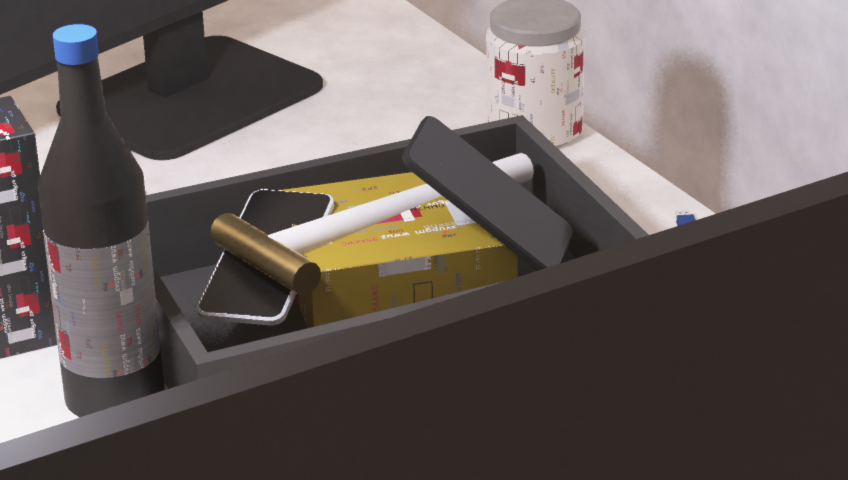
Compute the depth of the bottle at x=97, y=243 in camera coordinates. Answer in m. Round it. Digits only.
1.5
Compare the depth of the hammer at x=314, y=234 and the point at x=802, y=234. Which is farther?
hammer at x=314, y=234
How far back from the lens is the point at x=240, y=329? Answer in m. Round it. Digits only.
1.7
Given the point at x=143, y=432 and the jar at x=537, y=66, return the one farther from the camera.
jar at x=537, y=66
